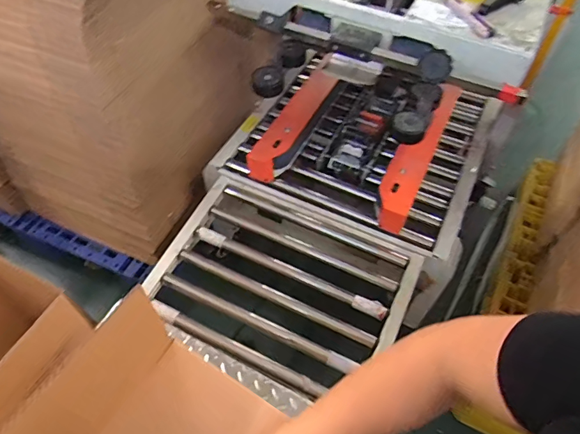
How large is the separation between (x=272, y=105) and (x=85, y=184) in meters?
0.626

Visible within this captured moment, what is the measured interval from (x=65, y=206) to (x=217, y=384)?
119.3 cm

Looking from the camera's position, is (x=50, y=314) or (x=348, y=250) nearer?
(x=50, y=314)

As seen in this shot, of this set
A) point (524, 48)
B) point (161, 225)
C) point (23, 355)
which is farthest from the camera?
point (161, 225)

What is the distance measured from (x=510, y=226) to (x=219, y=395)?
141.7cm

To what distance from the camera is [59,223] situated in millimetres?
1573

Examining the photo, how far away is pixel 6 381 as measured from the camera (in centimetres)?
49.8

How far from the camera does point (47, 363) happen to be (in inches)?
20.65

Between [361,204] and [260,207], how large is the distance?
27.8 centimetres

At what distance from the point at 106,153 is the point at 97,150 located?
0.087ft

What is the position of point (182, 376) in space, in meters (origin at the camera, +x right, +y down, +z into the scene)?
(-0.119, 0.176, 0.486)

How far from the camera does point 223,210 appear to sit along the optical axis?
1.206 metres

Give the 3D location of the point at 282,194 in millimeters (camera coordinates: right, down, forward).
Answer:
(-22, -61, 1228)

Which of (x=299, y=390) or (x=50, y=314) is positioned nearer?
(x=50, y=314)

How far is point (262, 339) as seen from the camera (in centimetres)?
110.7

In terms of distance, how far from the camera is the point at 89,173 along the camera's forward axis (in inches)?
49.65

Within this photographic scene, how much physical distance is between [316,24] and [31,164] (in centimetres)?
95.6

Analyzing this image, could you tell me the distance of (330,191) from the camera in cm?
124.5

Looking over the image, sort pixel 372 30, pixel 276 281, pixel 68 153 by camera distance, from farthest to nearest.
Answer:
1. pixel 68 153
2. pixel 276 281
3. pixel 372 30

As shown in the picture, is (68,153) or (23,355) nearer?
(23,355)

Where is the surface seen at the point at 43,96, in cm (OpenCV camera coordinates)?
(-58.1, -28.5, 103.8)

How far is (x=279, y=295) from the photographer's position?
1062 millimetres

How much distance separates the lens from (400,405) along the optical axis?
387 mm
